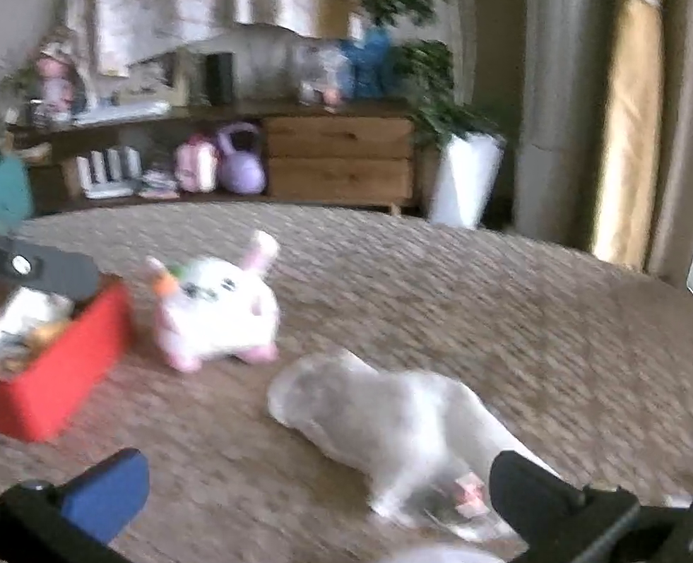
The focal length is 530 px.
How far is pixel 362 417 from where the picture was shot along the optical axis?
0.37m

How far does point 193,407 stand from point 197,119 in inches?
65.32

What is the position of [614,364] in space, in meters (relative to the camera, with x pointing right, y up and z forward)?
(0.268, -0.076, 0.471)

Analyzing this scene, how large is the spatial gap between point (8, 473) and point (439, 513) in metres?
0.33

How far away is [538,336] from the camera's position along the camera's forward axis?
20.30 inches

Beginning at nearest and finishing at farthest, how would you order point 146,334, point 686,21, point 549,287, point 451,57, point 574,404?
point 574,404 < point 146,334 < point 549,287 < point 686,21 < point 451,57

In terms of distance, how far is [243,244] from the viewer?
0.72m

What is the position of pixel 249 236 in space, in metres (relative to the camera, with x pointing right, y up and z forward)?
(-0.139, 0.065, 0.748)

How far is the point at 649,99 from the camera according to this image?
1.37 meters

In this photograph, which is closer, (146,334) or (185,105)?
(146,334)

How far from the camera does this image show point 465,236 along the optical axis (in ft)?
2.46

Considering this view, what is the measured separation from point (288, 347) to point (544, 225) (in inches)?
61.27

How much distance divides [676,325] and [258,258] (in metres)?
0.48

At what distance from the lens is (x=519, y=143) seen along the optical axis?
5.988 feet

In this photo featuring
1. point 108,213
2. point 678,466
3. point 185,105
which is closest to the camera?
point 678,466

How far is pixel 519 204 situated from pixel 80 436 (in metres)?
1.80

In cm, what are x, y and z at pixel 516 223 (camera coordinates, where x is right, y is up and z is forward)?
(64.8, 22.9, 194.2)

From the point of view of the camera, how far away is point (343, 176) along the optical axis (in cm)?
185.9

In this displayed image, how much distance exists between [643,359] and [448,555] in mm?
336

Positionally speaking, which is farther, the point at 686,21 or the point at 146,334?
the point at 686,21

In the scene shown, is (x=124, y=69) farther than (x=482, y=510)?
Yes

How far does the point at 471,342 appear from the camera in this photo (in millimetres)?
508

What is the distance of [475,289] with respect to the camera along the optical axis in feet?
1.99
